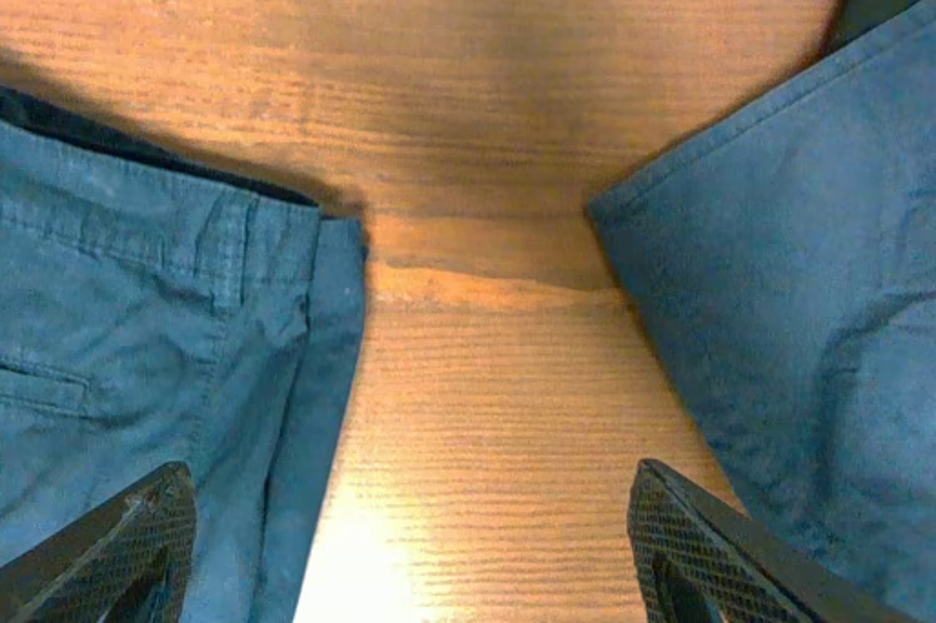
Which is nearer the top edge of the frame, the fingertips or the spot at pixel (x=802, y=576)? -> The fingertips
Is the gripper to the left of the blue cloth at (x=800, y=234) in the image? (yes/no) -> Yes
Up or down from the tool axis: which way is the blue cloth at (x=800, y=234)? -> Down
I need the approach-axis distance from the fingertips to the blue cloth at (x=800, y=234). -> Approximately 0.221 m
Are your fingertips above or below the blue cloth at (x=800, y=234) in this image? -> Below
